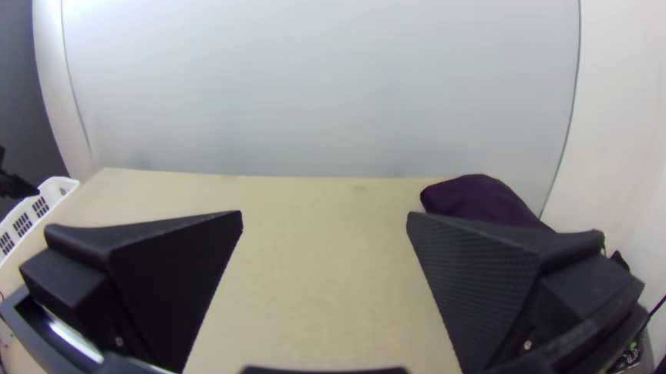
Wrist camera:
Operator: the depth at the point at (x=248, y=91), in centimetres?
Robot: about 60.8 cm
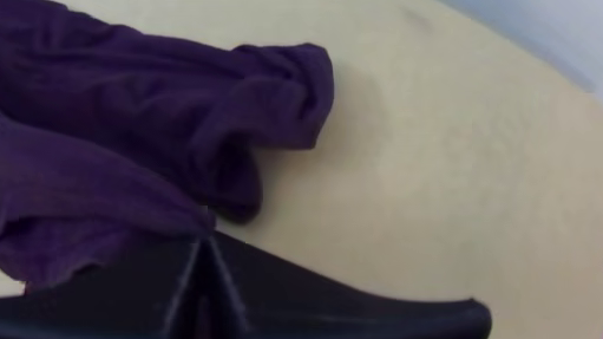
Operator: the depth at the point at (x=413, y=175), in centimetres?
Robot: about 31.3 cm
